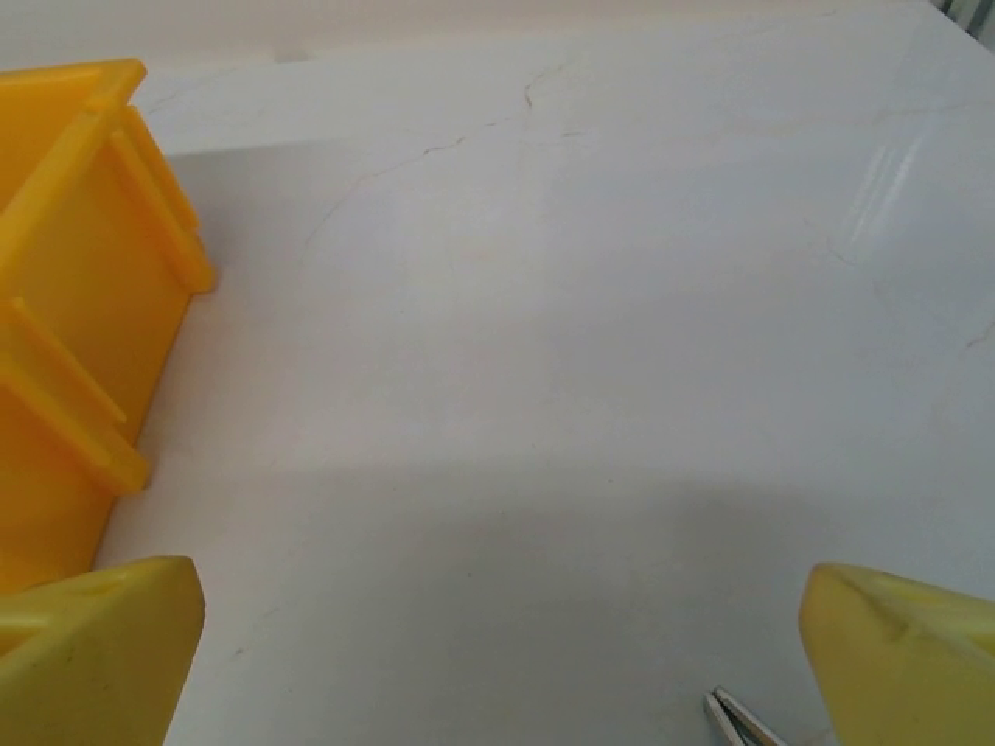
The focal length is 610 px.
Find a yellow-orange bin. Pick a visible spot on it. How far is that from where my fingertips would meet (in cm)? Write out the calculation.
Where the fingertips would meet: pixel (503, 591), depth ≈ 9.4 cm
Yellow-orange bin: pixel (104, 264), depth ≈ 18.3 cm
Ahead = object depth - fingertip depth = 18.3 - 9.4 = 8.9 cm
Right of the fingertips ≈ -11.9 cm
Down from the fingertips ≈ -6.6 cm
Straight-line distance = √(ahead² + right² + down²) = √(8.9² + (-11.9)² + (-6.6)²) = 16.3 cm
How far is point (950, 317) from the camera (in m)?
0.20
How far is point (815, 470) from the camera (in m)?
0.17
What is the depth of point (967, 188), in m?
0.25
